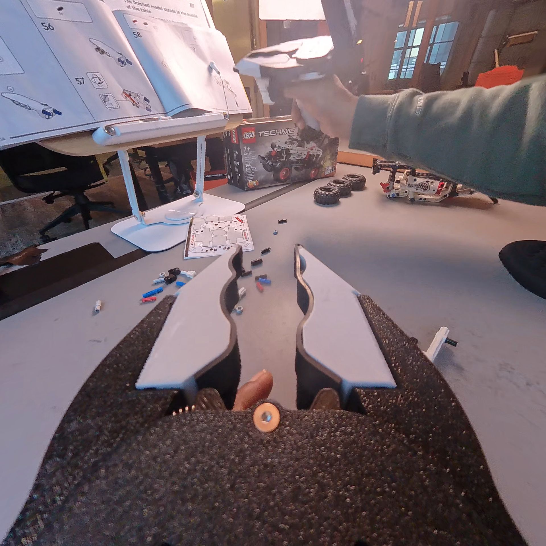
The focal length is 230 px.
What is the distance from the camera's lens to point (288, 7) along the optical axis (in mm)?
526

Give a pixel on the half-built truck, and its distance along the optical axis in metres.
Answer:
(419,187), 0.463 metres

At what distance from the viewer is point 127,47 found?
300mm

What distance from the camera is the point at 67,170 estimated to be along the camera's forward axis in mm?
1708

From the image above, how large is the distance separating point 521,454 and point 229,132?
2.089 feet

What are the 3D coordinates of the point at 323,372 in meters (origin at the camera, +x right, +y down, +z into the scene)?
(0.015, 0.029, 0.067)

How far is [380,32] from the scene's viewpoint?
394.4 cm

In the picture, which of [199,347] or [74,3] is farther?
[74,3]

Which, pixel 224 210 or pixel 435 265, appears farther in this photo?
pixel 224 210

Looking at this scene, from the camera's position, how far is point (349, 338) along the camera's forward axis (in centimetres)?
7.7

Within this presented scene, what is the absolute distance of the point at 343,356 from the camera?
71 millimetres

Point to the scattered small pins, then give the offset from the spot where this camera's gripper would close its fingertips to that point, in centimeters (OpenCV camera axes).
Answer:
[260,277], offset (-1.7, 2.1, 14.6)

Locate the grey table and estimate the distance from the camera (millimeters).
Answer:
(384, 266), 319 millimeters

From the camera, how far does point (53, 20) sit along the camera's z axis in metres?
0.25

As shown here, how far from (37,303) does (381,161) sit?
0.62m

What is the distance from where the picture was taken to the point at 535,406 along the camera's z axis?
0.17m

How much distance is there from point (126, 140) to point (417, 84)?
5.60 meters

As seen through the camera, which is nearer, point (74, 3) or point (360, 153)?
point (74, 3)

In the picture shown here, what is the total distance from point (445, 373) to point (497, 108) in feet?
0.92

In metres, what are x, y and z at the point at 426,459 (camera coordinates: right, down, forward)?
(0.031, 0.037, 0.046)
